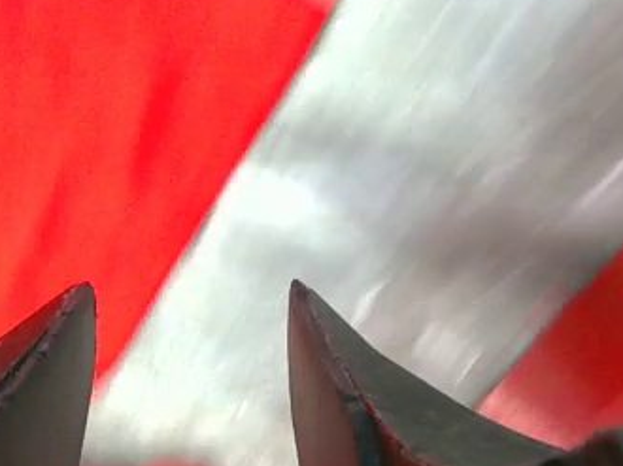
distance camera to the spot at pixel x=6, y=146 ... 203 mm
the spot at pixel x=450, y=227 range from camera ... 215 mm
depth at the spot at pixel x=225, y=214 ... 213 mm
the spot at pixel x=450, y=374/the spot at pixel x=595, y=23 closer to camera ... the spot at pixel x=595, y=23
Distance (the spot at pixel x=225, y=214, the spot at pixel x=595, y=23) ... 108 mm
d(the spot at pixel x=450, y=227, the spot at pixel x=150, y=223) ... 86 mm
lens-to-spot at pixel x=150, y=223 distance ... 214 mm
